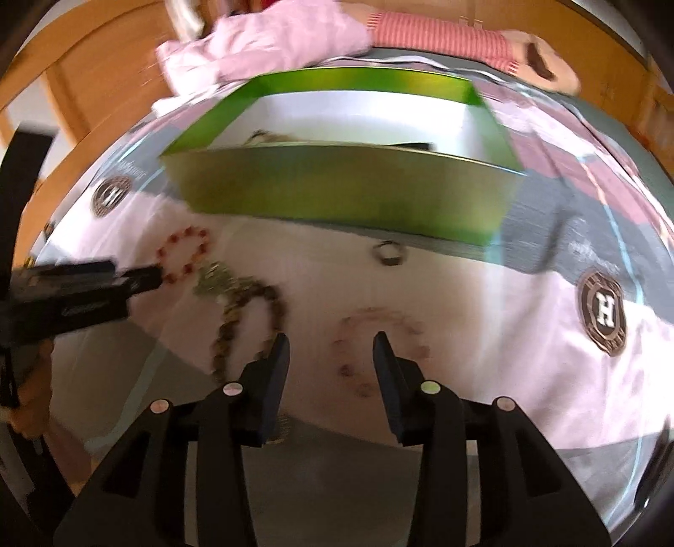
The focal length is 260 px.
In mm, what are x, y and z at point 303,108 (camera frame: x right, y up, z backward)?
(-41, 225, -301)

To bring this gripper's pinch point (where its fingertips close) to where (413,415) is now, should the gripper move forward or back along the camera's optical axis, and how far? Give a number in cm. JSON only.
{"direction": "back", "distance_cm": 6.1}

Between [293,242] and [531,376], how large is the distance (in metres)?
0.194

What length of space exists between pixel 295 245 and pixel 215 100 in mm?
444

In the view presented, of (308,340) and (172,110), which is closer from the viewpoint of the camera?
(308,340)

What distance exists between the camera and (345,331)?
0.153m

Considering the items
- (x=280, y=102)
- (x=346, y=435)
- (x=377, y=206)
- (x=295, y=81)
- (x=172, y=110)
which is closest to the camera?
(x=346, y=435)

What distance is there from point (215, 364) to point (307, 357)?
61 mm

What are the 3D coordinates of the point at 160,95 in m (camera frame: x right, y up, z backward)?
(-0.460, 0.477, -0.452)

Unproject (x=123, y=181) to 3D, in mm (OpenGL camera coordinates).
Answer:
(-338, 150, -297)

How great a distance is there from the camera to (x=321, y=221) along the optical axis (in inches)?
7.89

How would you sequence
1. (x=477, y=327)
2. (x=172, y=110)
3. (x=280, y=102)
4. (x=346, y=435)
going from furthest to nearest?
(x=172, y=110) > (x=280, y=102) > (x=477, y=327) > (x=346, y=435)

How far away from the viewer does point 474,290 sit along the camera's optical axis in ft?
0.516

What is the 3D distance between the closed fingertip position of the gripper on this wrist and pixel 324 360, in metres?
0.022

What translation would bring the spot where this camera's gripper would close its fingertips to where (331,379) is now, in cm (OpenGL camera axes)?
(-0.2, -2.3, -0.9)

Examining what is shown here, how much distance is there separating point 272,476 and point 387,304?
4.95 inches

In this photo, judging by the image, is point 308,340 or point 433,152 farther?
point 308,340

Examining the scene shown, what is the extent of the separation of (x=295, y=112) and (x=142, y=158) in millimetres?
271

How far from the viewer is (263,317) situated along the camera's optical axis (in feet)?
0.535

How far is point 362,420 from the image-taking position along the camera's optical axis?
0.406 feet

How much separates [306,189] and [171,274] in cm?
13.3

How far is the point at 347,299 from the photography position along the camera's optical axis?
164 mm

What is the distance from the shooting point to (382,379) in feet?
0.322

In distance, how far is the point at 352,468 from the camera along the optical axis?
109mm

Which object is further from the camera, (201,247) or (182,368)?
(201,247)

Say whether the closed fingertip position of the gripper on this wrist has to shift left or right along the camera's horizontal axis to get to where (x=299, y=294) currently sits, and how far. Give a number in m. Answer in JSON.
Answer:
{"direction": "left", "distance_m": 0.023}

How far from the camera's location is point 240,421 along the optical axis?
0.215 feet
